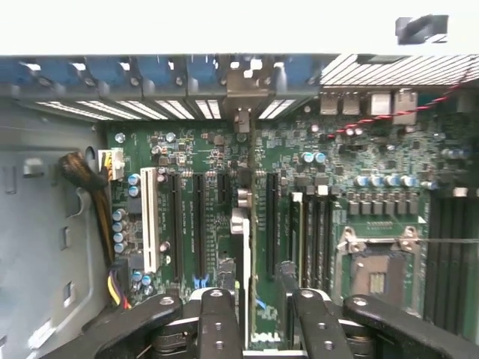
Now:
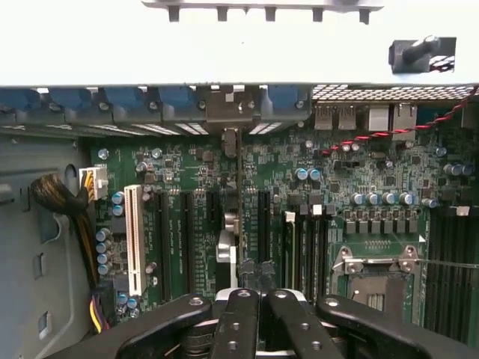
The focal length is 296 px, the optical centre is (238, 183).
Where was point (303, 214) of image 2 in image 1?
[309, 194]
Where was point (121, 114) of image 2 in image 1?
[150, 89]
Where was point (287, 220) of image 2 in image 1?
[295, 200]
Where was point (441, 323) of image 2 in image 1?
[440, 300]
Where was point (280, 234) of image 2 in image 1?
[287, 215]
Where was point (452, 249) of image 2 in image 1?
[450, 229]
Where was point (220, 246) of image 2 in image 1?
[233, 220]
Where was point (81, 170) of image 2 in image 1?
[100, 151]
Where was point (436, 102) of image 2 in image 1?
[433, 87]
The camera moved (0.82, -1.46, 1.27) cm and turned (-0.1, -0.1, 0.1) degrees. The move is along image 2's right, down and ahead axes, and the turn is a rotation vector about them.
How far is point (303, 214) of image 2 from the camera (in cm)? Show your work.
Same point in image 1: (309, 194)
Lens distortion: small
With the camera's turn undone = (309, 194) rotated by (0.1, 0.1, -0.1) degrees = (310, 193)
Parallax in y = 193 - 214 = -21 px
Pixels from centre = 193 - 183 = 10 px
Depth = (focal length · move down - pixels from centre · move ahead) / parallax = (296 · (-1.46) - 10 · 1.27) / (-21) = (-432.16 - 12.7) / (-21) = -444.86 / (-21) = 21.2 cm
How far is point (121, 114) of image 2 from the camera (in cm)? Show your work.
Same point in image 1: (150, 89)
Lens distortion: small
With the camera's turn undone = (150, 89) rotated by (0.1, 0.1, -0.1) degrees = (150, 89)
Parallax in x = 150 - 121 = 29 px
Pixels from centre = 150 - 238 = -88 px
Depth = (focal length · move right - pixels from centre · move ahead) / parallax = (296 · 0.82 - (-88) · 1.27) / 29 = (242.72 - (-111.76)) / 29 = 354.48 / 29 = 12.2 cm
